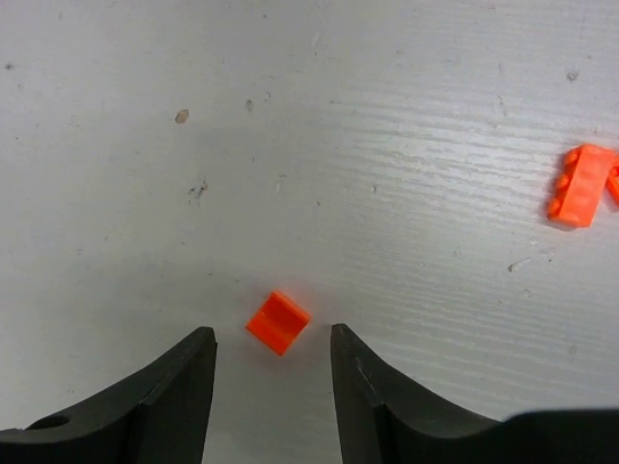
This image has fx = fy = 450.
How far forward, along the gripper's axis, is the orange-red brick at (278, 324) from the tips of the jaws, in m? 0.005 m.
